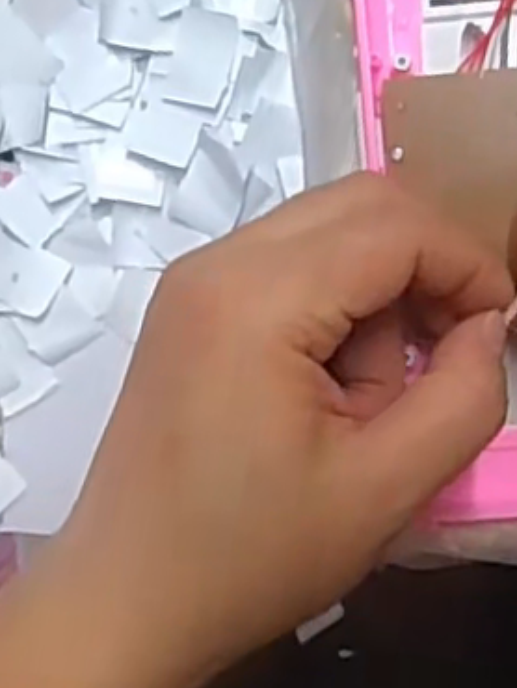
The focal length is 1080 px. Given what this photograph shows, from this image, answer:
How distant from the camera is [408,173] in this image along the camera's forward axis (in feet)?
0.968

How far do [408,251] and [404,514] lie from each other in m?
0.057

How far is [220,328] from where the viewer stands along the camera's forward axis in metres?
0.231

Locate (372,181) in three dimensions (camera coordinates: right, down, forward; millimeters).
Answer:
(28, -40, 260)

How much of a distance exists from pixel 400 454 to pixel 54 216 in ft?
0.540

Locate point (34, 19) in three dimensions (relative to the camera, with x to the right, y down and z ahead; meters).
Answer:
(-0.071, -0.104, 0.347)

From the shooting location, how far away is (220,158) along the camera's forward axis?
328 millimetres

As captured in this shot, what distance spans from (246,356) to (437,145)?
0.101 meters

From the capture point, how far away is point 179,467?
0.231 metres

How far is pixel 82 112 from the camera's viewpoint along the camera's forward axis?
342mm

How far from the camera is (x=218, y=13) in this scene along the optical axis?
0.330 m

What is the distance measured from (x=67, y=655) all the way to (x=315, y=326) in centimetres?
8.6

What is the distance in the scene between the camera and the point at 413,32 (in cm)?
29.6

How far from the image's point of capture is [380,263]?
0.784 ft

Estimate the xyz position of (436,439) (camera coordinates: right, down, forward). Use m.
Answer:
(0.039, 0.021, 0.237)

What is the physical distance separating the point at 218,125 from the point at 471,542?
0.144 metres

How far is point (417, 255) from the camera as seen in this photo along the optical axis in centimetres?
24.2

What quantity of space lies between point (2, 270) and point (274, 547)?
160 millimetres
